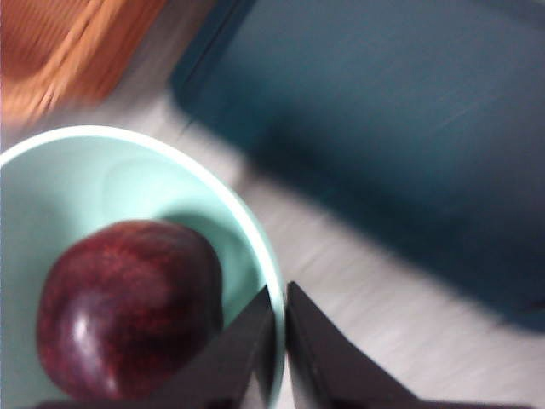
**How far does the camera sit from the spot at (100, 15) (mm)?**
205 mm

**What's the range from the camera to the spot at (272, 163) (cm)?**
23.3 cm

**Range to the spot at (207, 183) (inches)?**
4.0 in

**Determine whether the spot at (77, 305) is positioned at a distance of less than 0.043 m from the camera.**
No

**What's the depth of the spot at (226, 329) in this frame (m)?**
0.092 m

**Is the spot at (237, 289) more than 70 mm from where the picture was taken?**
Yes

